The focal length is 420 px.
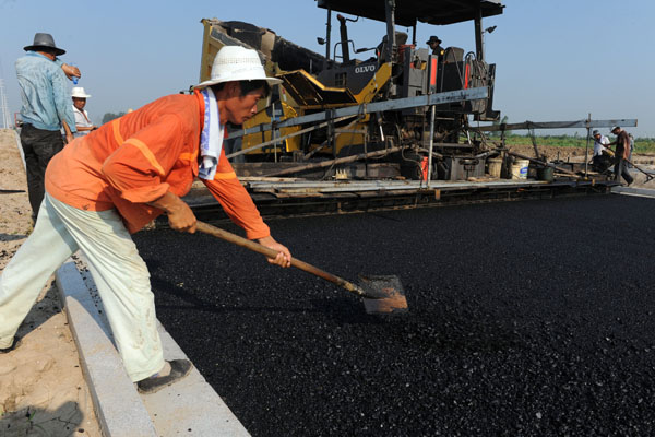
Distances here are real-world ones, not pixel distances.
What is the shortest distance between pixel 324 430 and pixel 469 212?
5.28 m

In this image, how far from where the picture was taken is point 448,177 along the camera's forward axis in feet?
22.8

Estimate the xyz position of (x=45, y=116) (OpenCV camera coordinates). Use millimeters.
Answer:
(-2607, -943, 3855)

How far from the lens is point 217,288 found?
322 centimetres

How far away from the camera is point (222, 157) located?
84.5 inches

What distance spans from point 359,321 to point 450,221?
11.3 ft

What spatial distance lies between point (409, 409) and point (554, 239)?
3950 mm

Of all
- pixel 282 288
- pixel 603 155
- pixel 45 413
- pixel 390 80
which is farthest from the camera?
pixel 603 155

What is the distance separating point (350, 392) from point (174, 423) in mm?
814

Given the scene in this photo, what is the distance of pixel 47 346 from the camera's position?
7.28ft

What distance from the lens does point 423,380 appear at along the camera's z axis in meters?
2.15

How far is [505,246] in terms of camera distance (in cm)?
468

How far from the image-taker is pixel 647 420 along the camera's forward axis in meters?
1.89

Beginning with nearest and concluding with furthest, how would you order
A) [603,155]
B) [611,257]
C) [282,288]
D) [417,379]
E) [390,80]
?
[417,379], [282,288], [611,257], [390,80], [603,155]

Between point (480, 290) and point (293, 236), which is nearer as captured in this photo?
point (480, 290)

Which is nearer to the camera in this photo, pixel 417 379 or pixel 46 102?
pixel 417 379

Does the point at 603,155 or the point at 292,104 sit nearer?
the point at 292,104

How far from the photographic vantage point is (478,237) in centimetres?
500

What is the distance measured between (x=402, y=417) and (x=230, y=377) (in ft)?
2.88

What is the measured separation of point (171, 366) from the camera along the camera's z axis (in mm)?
2031

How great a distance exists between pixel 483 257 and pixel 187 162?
3.37 m

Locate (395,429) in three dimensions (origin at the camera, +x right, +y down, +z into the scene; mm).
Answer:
(295, 914, 1806)

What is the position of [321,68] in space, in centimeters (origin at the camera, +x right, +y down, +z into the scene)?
(-13, -326, 907)
